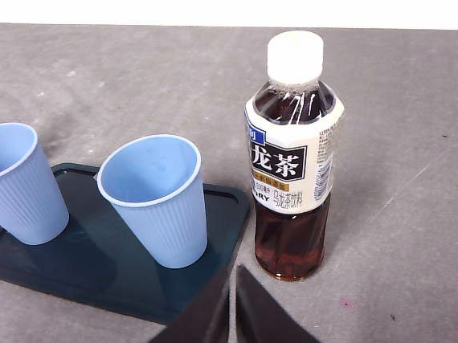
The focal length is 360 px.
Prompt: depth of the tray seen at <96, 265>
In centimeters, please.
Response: around 35.5 cm

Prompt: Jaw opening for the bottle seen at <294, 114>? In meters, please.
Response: around 0.053 m

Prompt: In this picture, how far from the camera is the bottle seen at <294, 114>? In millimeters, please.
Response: around 204 mm

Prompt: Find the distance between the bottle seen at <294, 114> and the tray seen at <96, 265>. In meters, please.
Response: around 0.253 m

